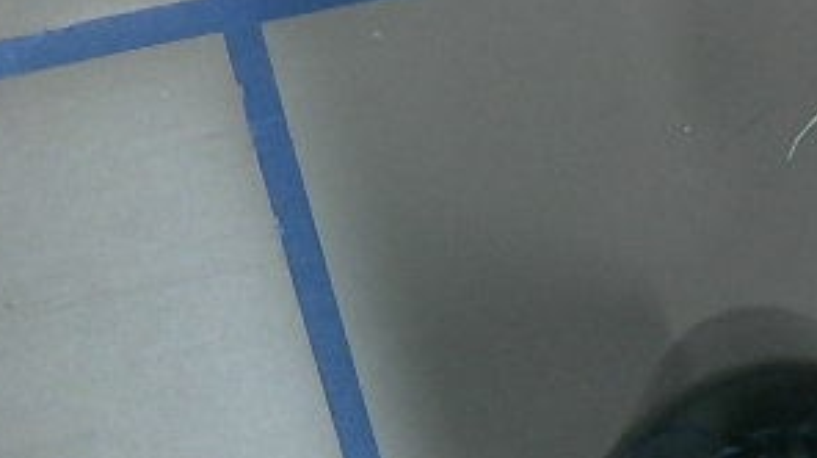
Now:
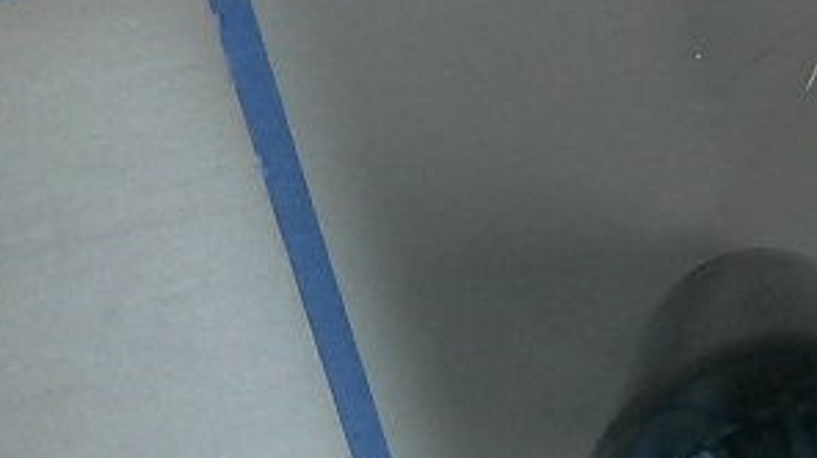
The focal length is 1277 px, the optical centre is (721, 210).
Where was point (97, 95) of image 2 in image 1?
[129, 160]
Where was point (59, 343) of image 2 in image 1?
[84, 392]
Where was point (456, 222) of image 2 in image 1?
[460, 280]
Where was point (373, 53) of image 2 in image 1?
[386, 123]
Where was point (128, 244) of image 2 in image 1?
[152, 299]
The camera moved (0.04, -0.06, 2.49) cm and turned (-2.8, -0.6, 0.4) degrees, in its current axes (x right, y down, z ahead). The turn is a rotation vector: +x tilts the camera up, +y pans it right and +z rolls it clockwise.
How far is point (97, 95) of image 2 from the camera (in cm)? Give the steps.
Match in image 1: (129, 160)
Lens distortion: small
Corrected for the turn = (129, 160) rotated by (2.8, 0.6, -0.4) degrees = (143, 102)
Disparity in x = 143 − 97 = 46 px
Pixels from centre = 143 − 721 = -578 px
Depth = (focal length × move right − pixels from centre × move ahead) / disparity = (1277 × 0.04 − (-578) × 2.49) / 46 = (51.08 − (-1439.22)) / 46 = 1490.3 / 46 = 32.4 cm
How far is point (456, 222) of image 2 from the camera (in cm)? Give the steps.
Match in image 1: (460, 280)
Lens distortion: small
Corrected for the turn = (460, 280) rotated by (2.8, 0.6, -0.4) degrees = (475, 219)
Disparity in x = 475 − 456 = 19 px
Pixels from centre = 475 − 721 = -246 px
Depth = (focal length × move right − pixels from centre × move ahead) / disparity = (1277 × 0.04 − (-246) × 2.49) / 19 = (51.08 − (-612.54)) / 19 = 663.62 / 19 = 34.9 cm
